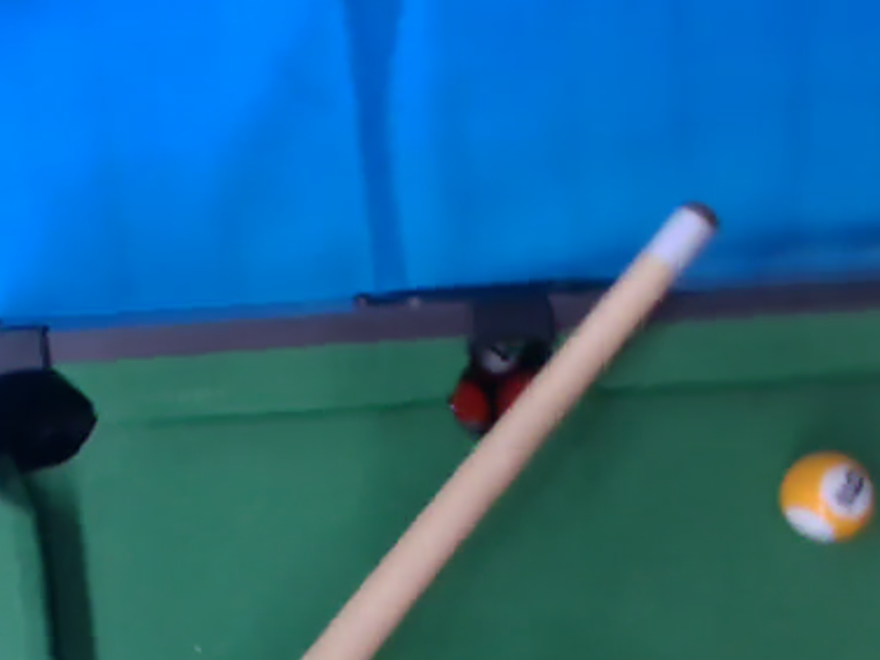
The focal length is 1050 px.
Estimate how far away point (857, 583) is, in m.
0.332
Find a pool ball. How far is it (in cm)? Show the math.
Location: (827, 495)
Opposite edges: (827, 452), (827, 541)
Apparent span = 541 - 452 = 89 px
True span ≈ 2.6 cm
Distance = focal length * true span / apparent span = 1050 * 2.6 / 89 = 30.7 cm
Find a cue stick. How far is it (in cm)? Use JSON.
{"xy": [541, 399], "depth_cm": 29.3}
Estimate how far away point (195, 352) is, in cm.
30.6
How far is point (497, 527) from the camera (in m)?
0.331
